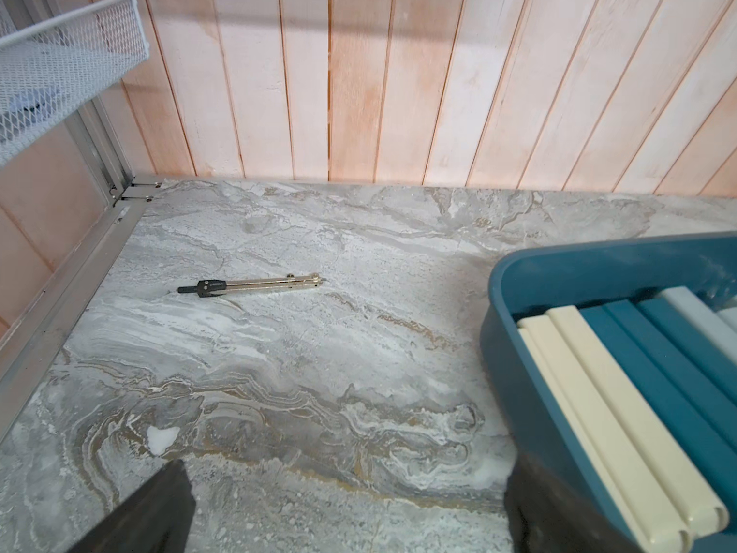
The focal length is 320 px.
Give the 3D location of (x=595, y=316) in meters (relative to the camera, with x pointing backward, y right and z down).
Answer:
(-0.272, 0.181, 0.031)

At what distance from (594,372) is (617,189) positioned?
0.38m

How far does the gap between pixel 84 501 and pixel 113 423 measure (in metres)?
0.04

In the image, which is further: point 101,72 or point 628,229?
point 628,229

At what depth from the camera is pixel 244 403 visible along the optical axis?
230 mm

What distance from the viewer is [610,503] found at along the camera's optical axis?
146 mm

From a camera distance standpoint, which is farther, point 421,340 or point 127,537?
point 421,340

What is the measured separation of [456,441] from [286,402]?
0.403ft

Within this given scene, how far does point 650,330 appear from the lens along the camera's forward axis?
0.876ft

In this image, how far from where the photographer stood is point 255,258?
0.32 meters

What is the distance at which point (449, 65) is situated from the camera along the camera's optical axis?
37.2 cm

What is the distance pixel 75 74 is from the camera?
0.23m

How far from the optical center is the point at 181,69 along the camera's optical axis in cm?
34.4

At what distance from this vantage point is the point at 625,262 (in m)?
0.27

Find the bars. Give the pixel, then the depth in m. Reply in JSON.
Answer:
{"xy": [623, 388], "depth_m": 0.228}

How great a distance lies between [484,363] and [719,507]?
0.457 ft

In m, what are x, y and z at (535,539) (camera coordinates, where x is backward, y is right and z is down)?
(-0.082, 0.041, 0.061)

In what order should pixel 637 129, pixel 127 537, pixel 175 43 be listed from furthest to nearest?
pixel 637 129, pixel 175 43, pixel 127 537
